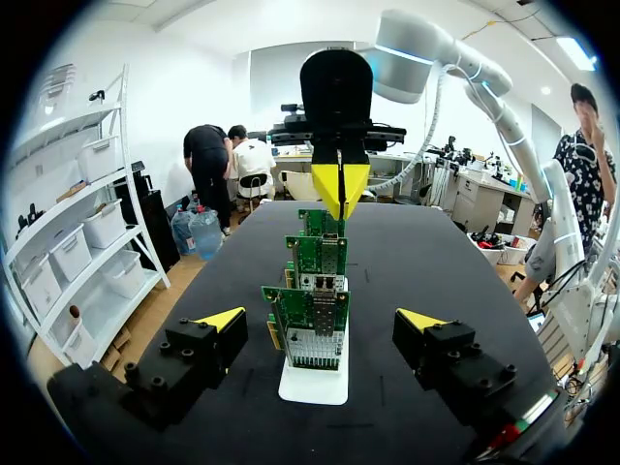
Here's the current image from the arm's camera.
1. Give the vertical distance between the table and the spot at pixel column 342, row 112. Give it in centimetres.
27.6
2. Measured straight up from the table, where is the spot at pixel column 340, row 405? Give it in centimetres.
0.0
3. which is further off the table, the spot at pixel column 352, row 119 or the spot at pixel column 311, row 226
spot at pixel column 352, row 119
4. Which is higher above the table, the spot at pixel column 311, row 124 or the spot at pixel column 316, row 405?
spot at pixel column 311, row 124
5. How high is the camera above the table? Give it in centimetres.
25.4
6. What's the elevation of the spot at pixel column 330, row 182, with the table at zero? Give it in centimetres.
21.8
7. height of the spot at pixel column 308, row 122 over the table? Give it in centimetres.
26.5
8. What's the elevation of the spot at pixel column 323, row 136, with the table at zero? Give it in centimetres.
24.9
